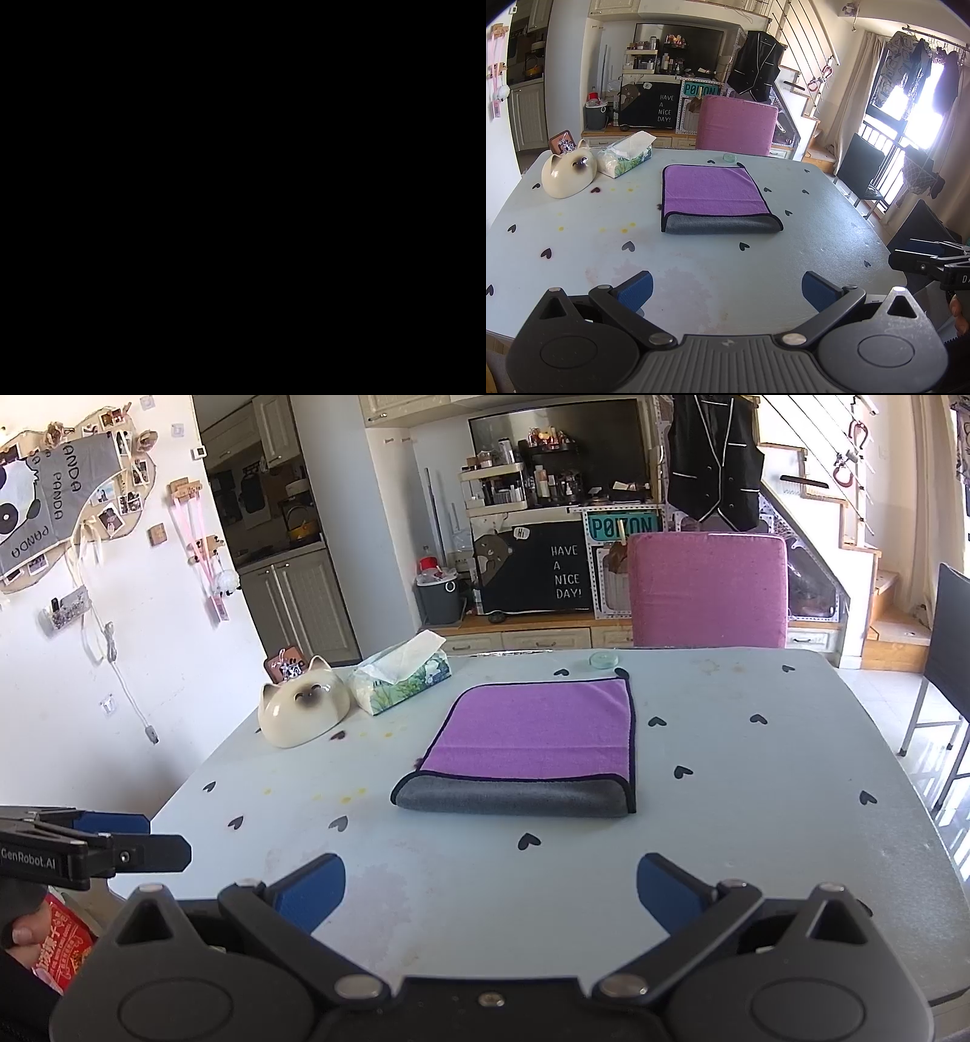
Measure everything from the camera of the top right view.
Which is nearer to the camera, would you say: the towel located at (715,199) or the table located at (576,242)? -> the table
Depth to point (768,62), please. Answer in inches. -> 68.4 inches
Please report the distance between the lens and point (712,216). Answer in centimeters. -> 55.0 centimeters
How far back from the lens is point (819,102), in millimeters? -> 2468 millimeters
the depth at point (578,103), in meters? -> 1.622 meters
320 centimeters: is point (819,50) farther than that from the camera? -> no
